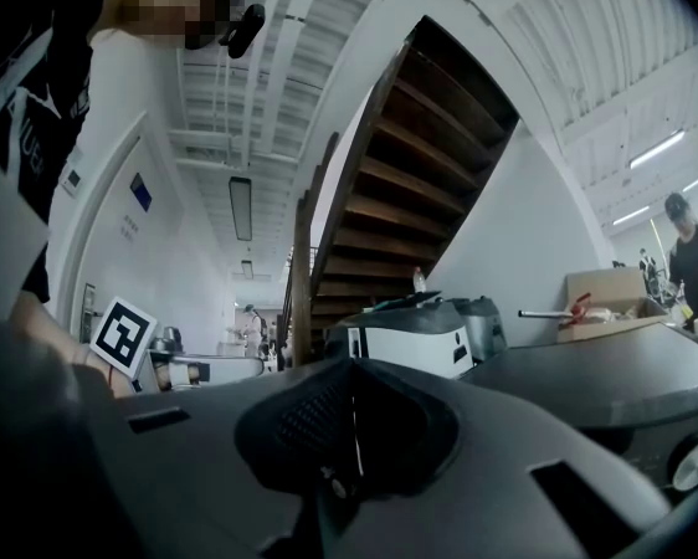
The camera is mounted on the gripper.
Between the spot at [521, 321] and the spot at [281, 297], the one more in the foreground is the spot at [521, 321].
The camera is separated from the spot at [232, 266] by 4077 mm.
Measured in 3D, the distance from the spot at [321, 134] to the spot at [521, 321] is 2140 mm.
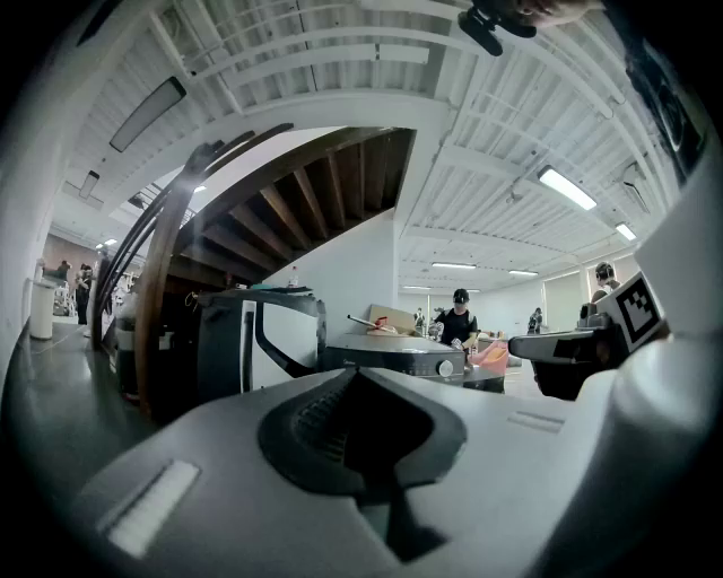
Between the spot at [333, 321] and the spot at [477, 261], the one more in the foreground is the spot at [333, 321].
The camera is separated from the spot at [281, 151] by 1014 mm.
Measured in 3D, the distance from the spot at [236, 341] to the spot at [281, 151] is 1320 mm.
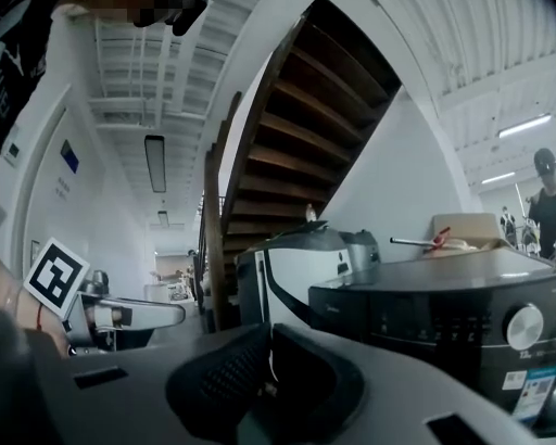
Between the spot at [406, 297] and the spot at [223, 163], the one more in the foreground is the spot at [406, 297].
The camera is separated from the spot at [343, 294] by 352 mm.
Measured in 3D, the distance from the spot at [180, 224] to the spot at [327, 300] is 5067 mm.
